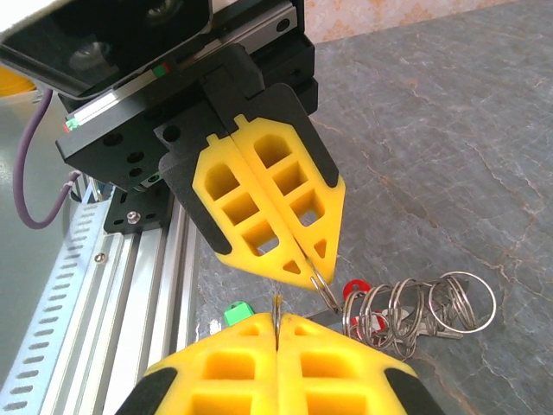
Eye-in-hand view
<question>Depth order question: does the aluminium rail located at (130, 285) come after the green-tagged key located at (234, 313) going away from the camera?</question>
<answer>Yes.</answer>
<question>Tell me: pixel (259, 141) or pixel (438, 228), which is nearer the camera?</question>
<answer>Closer: pixel (259, 141)</answer>
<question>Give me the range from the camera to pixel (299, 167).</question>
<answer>Depth: 11.6 centimetres.</answer>
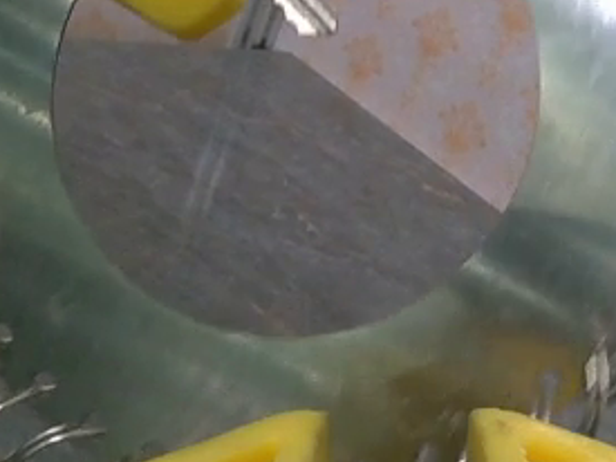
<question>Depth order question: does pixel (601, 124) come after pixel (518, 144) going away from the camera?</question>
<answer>No.</answer>
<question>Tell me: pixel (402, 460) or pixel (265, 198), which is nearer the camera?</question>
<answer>Closer: pixel (402, 460)</answer>
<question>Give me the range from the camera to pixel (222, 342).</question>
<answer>Depth: 15.3 centimetres.</answer>
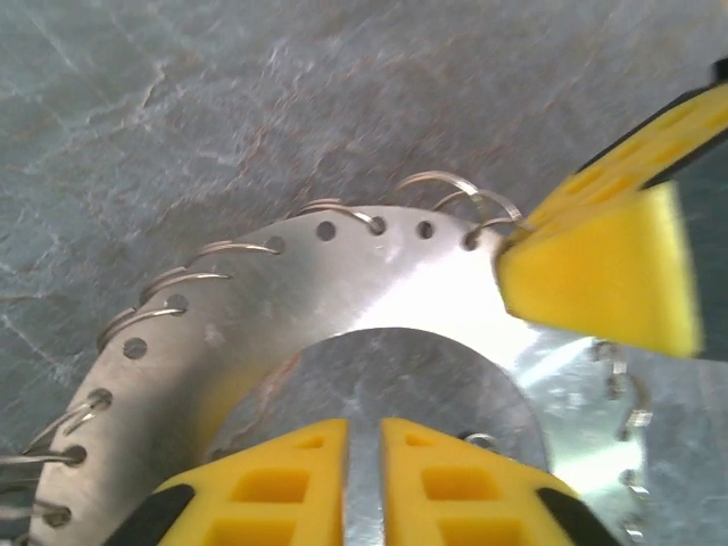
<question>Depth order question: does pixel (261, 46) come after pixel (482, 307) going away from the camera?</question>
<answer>Yes.</answer>
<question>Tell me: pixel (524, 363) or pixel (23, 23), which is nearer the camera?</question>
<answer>Closer: pixel (524, 363)</answer>
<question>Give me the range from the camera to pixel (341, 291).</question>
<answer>Depth: 9.8 centimetres.</answer>
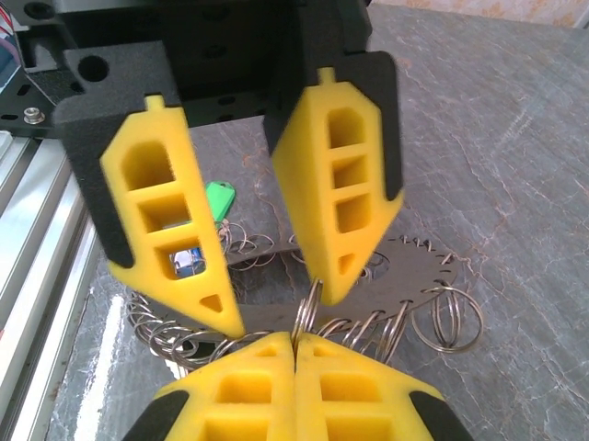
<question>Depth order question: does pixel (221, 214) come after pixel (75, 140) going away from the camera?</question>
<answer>Yes.</answer>
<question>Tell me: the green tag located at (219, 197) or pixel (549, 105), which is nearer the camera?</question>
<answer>Closer: the green tag located at (219, 197)</answer>
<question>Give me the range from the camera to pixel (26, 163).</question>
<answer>Depth: 25.3 centimetres.</answer>
